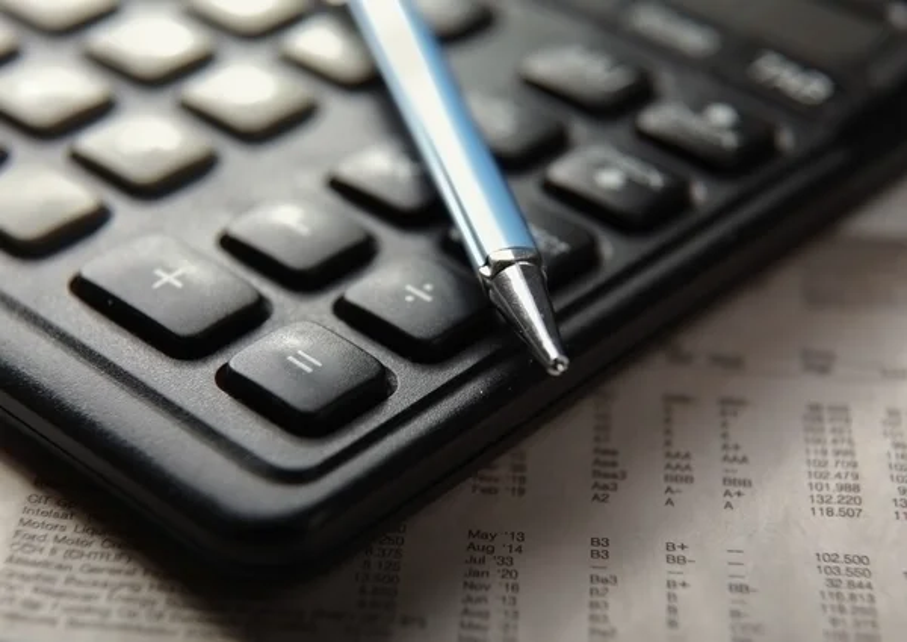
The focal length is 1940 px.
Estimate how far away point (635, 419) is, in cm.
20.2
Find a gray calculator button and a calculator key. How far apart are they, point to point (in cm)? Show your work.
Gray calculator button: at (144, 153), depth ≈ 21.2 cm
Calculator key: at (170, 296), depth ≈ 19.1 cm
Offset across the image ≈ 1.7 cm
Depth offset = 21.2 - 19.1 = 2.1 cm
Distance = √(offset across the image² + depth offset²) = √(1.7² + 2.1²) = 2.7 cm
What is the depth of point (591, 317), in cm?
19.5
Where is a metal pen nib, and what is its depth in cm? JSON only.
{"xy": [526, 304], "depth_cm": 18.5}
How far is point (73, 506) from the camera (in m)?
0.19
